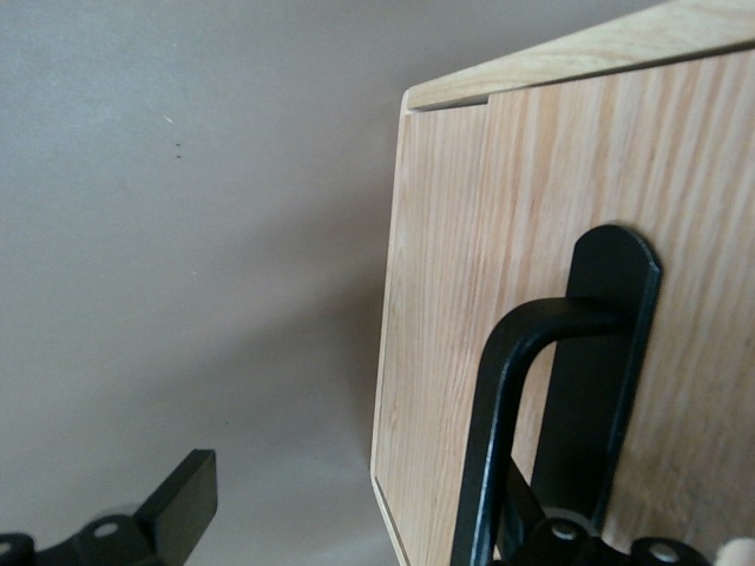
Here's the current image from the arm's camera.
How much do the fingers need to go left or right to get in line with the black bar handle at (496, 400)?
Close to 4.4 cm to the right.
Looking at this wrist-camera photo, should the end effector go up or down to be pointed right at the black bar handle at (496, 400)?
Up in the wrist-cam view.
